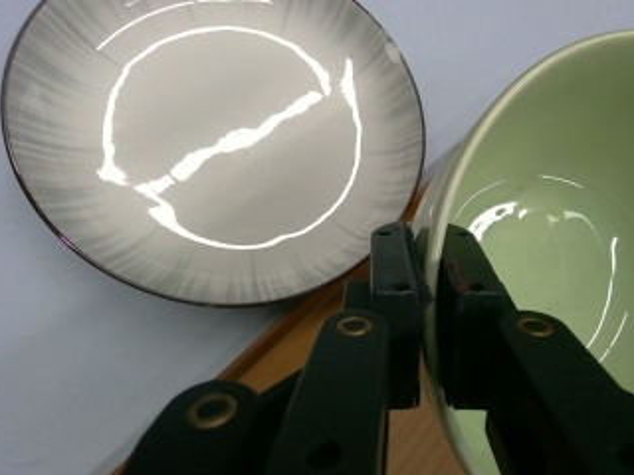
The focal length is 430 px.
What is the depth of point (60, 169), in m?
0.180
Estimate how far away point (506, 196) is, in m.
0.164
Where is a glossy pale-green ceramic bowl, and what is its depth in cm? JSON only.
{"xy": [613, 183], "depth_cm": 16.6}
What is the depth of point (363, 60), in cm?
23.4
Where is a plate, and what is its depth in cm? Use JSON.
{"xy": [214, 119], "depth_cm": 21.7}
